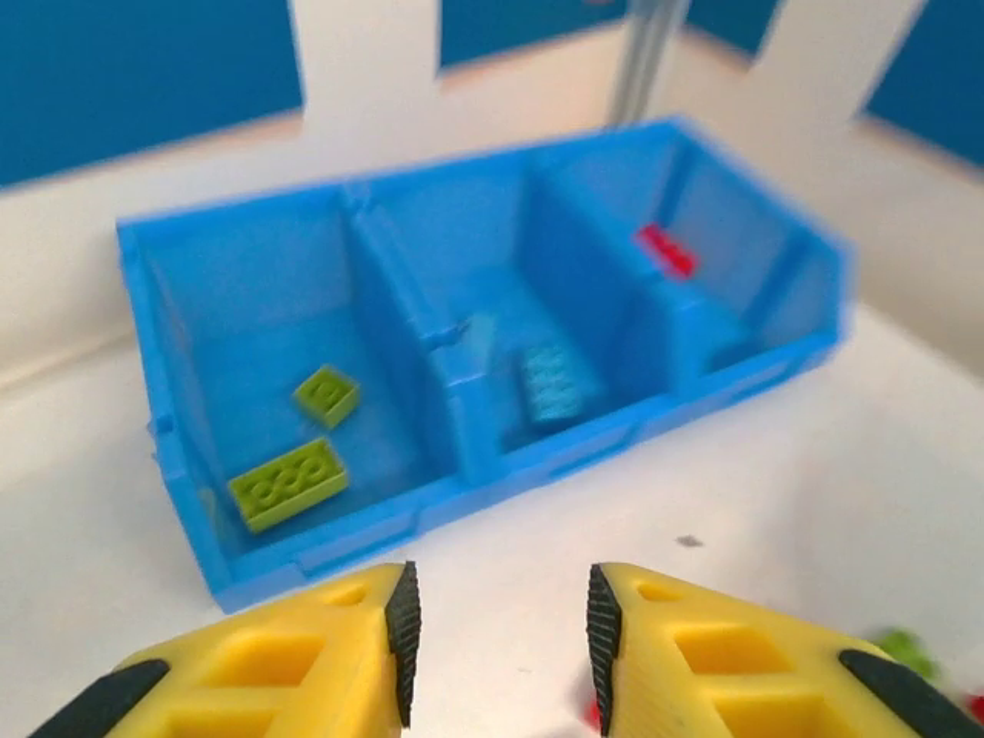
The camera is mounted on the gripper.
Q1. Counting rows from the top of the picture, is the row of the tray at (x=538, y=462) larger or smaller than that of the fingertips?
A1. smaller

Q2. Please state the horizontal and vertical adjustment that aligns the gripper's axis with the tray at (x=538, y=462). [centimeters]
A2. right 2.4 and down 13.4

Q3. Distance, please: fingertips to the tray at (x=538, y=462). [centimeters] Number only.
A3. 26.8

